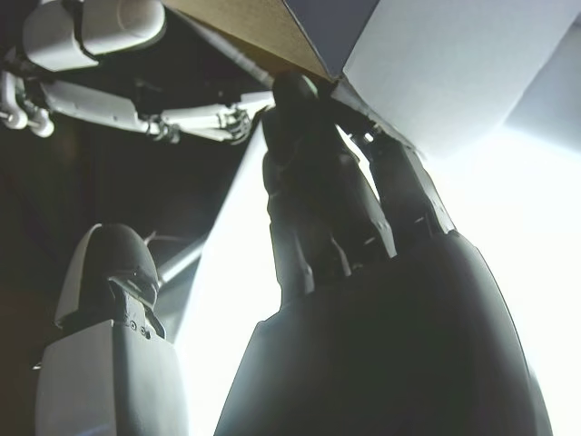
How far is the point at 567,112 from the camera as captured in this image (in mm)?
247

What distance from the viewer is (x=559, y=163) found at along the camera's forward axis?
250mm

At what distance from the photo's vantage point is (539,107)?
0.26 meters

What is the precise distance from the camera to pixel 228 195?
539 mm

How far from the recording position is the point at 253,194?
0.51 m

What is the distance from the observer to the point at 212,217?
554 mm
